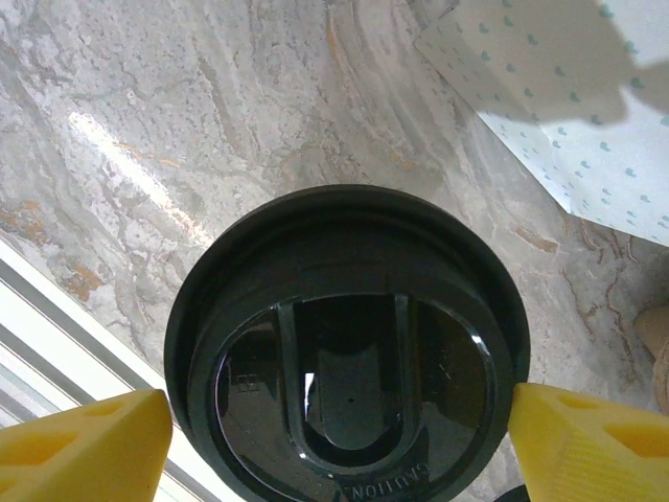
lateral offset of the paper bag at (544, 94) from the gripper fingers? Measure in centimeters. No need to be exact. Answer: right 6
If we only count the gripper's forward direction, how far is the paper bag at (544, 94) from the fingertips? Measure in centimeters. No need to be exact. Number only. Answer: 6
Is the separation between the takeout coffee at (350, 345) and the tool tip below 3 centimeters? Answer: yep
